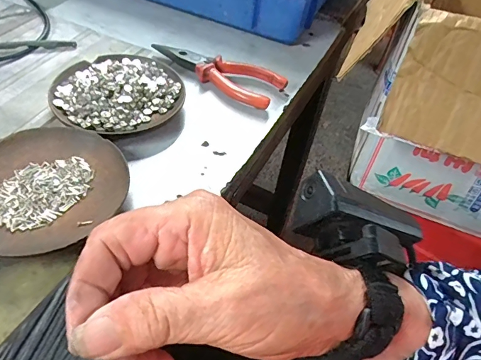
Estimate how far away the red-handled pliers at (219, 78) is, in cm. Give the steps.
Opposite edges: (150, 45), (282, 92)
Physical size across the line of sight ≈ 14.3 cm
Size in pixels = √((282 - 150)² + (92 - 45)²) = 140 px
Focal length ≈ 400 px
Distance from the camera = focal length · physical size / size in pixels = 400 · 14.3 / 140 = 40.9 cm
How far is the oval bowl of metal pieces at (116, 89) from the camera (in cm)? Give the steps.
Opposite edges: (47, 94), (185, 94)
Physical size across the line of sight ≈ 12.4 cm
Size in pixels = 185 - 47 = 138 px
Distance from the camera = focal length · physical size / size in pixels = 400 · 12.4 / 138 = 35.9 cm
